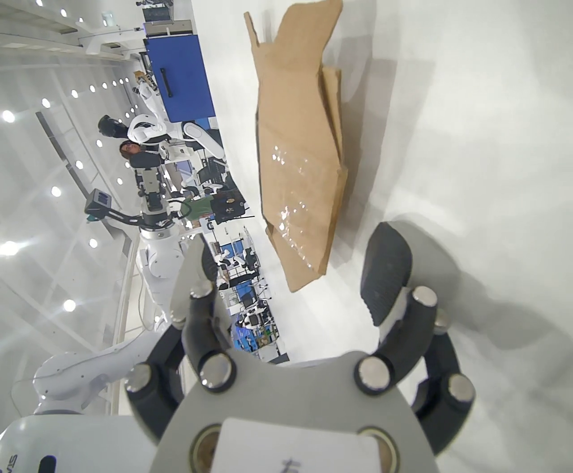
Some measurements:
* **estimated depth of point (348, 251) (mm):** 142
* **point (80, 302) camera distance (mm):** 3982
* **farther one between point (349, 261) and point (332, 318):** point (332, 318)
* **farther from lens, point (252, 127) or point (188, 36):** point (188, 36)
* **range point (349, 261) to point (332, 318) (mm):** 84
